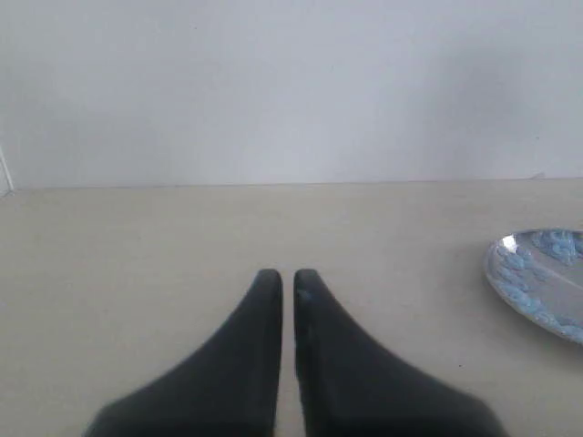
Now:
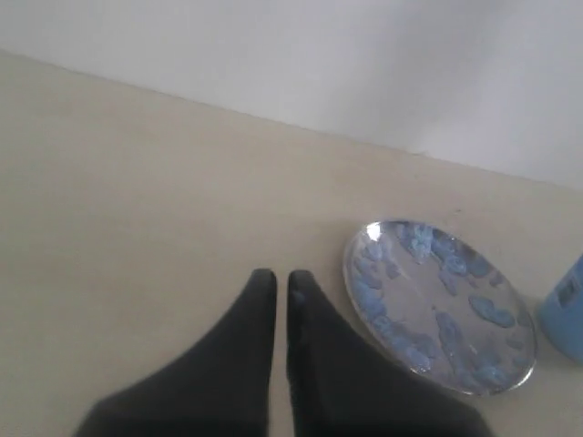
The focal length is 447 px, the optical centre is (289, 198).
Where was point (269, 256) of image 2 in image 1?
[412, 282]
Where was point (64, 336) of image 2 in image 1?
hidden
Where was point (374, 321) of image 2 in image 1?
[536, 316]
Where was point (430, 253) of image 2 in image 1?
[576, 254]
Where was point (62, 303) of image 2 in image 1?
hidden
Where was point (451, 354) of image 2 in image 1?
out of view
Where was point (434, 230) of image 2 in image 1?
[573, 233]
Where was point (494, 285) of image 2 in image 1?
out of view
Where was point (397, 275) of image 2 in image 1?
[547, 278]
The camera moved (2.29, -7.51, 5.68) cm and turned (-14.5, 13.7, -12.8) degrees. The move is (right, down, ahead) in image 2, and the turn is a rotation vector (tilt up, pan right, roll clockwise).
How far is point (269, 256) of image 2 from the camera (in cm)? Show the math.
Match in image 1: (412, 282)
Lens distortion: small
With the camera's turn undone = (412, 282) rotated by (14.5, -13.7, 12.8) degrees = (293, 180)
Disparity in y = 180 − 256 = -76 px
Pixels from centre = 180 − 198 = -18 px
Depth = (focal length × move down − pixels from centre × move ahead) / disparity = (447 × (-7.51) − (-18) × 5.68) / (-76) = (-3356.97 − (-102.24)) / (-76) = -3254.73 / (-76) = 42.8 cm
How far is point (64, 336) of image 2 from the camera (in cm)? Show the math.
Match in image 1: hidden, so can't triangulate
Depth ≈ 31.6 cm
